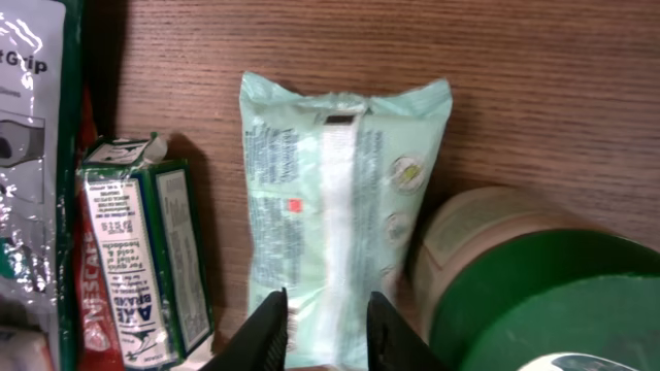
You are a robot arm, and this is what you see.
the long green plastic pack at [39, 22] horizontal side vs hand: left
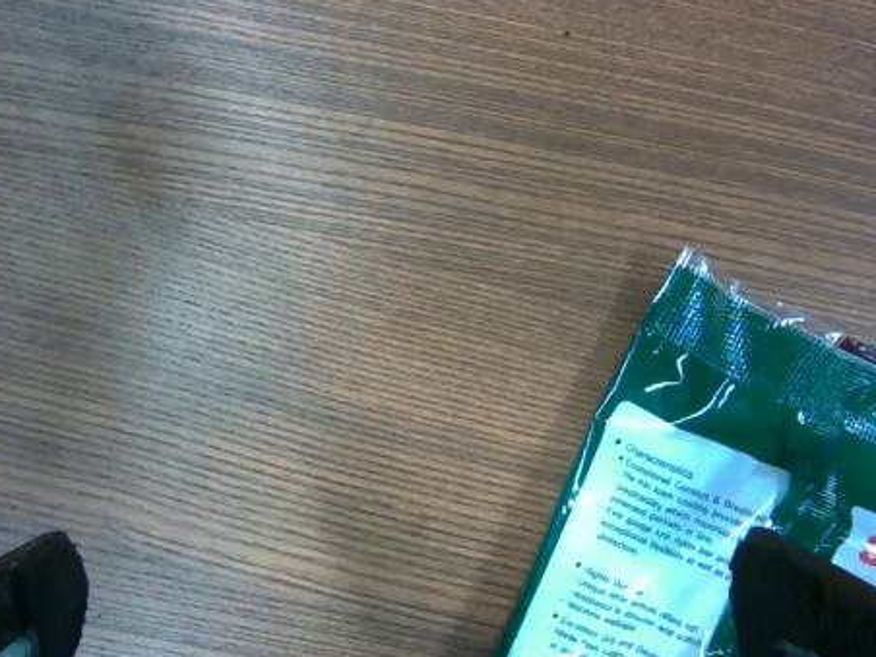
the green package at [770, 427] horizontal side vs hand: right
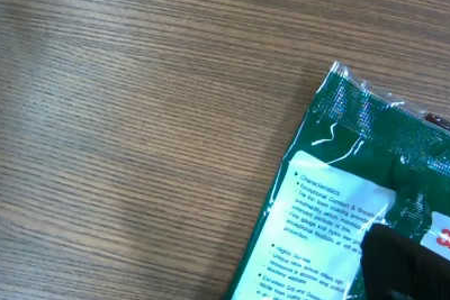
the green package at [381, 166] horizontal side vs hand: right
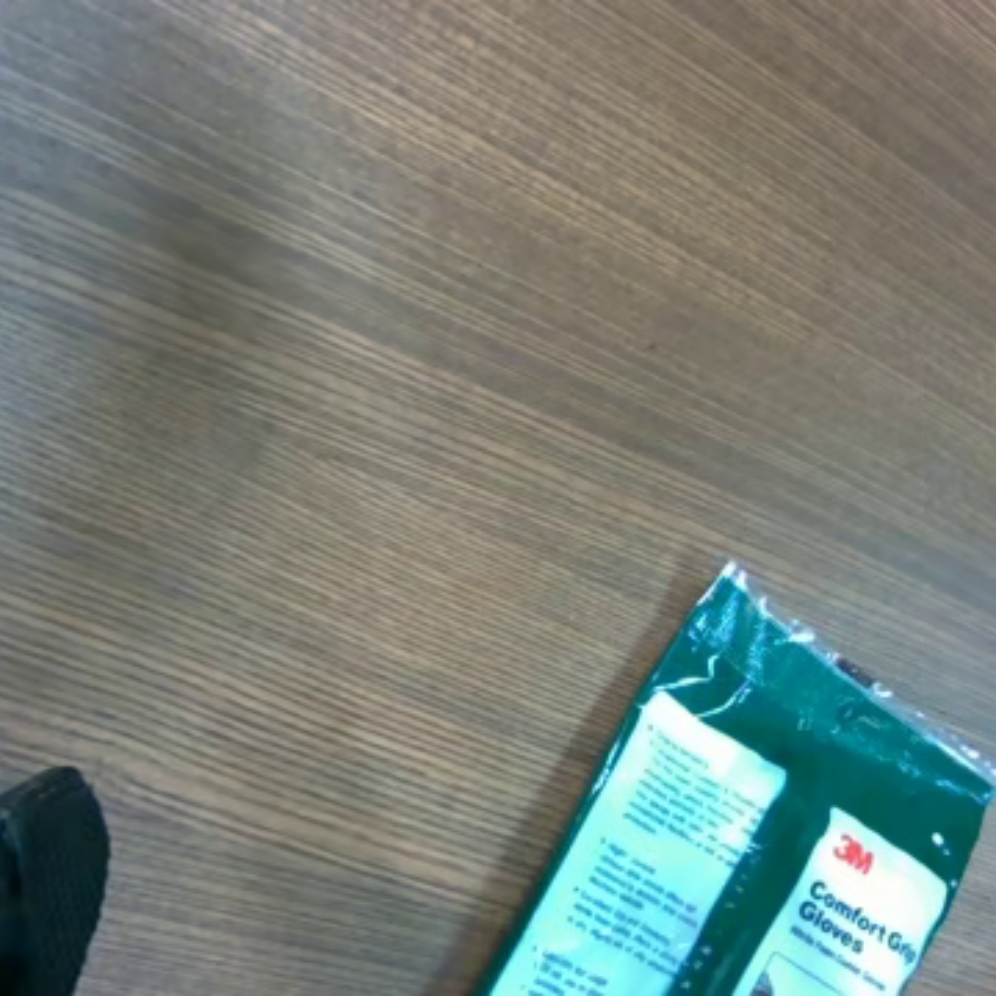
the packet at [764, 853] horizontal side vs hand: right
